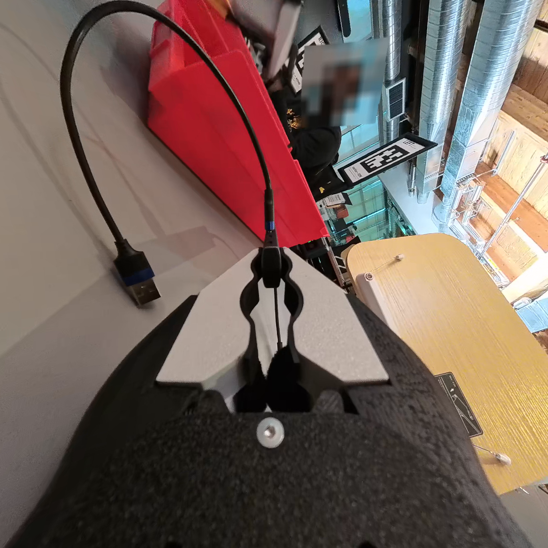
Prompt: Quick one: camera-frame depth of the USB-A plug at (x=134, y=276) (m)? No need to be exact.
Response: 0.12 metres

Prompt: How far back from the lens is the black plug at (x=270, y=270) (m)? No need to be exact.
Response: 0.11 metres

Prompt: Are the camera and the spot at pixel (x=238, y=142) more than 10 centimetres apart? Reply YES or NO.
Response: YES

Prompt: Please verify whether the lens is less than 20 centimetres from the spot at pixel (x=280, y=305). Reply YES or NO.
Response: NO

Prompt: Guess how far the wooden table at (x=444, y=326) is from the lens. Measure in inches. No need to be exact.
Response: 13 inches

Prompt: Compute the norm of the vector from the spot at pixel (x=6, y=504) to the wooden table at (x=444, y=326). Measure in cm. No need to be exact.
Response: 42 centimetres

